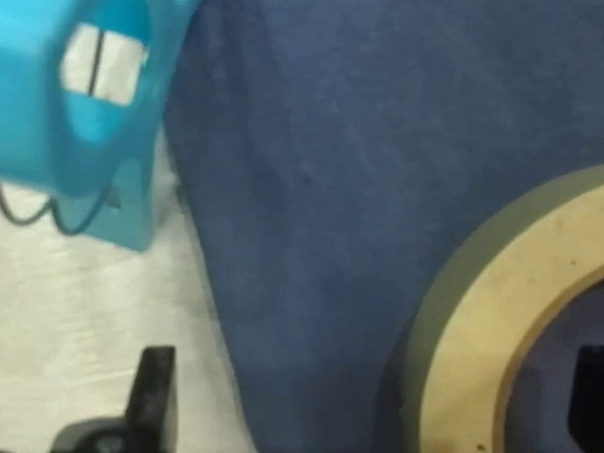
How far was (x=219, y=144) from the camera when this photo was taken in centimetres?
17.5

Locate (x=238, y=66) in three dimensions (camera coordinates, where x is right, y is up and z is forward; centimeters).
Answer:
(-1.5, 3.7, 17.3)

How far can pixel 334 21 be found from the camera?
173 millimetres

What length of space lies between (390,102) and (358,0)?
0.024 meters

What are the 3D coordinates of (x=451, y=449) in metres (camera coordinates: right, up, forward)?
(0.032, -0.049, 0.161)

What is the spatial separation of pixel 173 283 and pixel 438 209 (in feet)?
0.219

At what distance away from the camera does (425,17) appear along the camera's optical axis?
0.571 ft

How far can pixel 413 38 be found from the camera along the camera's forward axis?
0.573 feet

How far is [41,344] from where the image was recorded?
180 millimetres

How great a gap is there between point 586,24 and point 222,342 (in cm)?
11.2

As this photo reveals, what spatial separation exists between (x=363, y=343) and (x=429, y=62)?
69 mm

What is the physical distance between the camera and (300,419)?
187mm

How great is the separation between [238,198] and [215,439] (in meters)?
0.063

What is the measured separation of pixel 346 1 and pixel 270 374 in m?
0.091

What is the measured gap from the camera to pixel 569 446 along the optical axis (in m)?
0.192

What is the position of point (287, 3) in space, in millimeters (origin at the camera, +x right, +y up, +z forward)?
(-4, 51, 172)

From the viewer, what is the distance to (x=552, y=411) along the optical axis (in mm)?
190

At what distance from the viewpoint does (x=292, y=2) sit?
0.172m
